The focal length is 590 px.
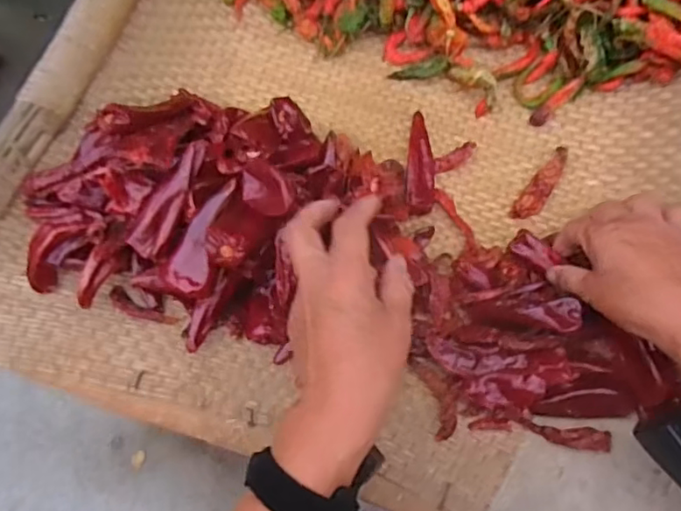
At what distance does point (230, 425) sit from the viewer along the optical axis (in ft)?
1.446

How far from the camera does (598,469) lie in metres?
0.437

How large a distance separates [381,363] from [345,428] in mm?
40

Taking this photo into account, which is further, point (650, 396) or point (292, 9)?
point (292, 9)

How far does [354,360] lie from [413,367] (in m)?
0.160

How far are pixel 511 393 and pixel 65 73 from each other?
0.449 meters

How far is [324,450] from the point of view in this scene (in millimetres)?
318

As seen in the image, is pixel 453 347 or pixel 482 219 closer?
pixel 453 347

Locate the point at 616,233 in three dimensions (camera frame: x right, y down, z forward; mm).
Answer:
(194, -16, 414)

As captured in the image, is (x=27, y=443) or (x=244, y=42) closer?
(x=244, y=42)

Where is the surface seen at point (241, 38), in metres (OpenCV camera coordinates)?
(-0.100, -0.218, 0.594)

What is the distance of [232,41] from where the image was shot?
59.1cm

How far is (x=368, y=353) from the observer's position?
32.7cm

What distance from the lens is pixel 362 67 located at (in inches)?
23.22

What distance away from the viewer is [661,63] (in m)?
0.516

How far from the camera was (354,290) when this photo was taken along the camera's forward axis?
1.106 ft

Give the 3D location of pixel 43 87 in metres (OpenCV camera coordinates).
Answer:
(-0.248, -0.141, 0.492)

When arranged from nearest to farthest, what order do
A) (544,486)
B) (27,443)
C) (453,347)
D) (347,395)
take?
(347,395) < (544,486) < (453,347) < (27,443)

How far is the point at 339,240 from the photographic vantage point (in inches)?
14.07

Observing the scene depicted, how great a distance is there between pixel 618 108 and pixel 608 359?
9.72 inches

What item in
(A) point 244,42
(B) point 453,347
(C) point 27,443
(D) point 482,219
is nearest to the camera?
(B) point 453,347

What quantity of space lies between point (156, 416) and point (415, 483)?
0.197 m

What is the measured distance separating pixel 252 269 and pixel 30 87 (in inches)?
9.55
